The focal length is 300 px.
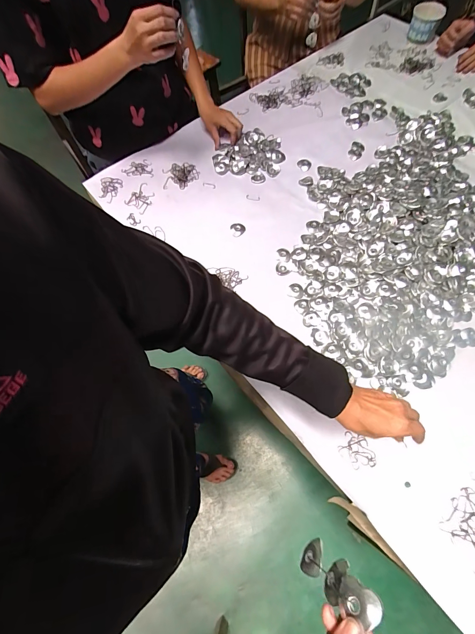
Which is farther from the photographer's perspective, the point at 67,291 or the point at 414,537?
the point at 414,537

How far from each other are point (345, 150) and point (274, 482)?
115.0 cm

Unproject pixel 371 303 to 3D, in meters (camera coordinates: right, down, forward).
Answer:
(0.273, -0.027, 0.615)

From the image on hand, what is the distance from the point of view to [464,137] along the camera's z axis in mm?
810

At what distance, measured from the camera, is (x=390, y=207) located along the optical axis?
0.683m

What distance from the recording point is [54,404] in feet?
0.568

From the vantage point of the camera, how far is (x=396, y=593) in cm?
100.4

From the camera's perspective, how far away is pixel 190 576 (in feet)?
3.466

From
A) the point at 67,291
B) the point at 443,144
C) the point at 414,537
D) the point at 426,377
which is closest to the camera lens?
the point at 67,291

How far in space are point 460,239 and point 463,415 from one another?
369mm

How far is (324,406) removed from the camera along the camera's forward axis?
369mm

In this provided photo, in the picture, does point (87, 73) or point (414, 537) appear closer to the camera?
point (414, 537)

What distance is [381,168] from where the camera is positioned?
2.517 feet

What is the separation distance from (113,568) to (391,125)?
3.596ft

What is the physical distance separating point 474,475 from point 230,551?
3.084ft

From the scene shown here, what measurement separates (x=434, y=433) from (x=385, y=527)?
0.173 metres

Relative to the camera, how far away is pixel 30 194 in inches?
5.70

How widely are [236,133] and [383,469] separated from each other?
0.839 meters

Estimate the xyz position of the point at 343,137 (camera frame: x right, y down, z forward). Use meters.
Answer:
(0.291, -0.495, 0.831)

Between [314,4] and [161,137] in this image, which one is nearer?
[161,137]

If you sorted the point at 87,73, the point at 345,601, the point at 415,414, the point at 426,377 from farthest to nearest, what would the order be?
the point at 87,73 → the point at 426,377 → the point at 415,414 → the point at 345,601

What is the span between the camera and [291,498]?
1136 millimetres

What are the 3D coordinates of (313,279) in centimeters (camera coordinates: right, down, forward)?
(16.2, -7.9, 64.4)
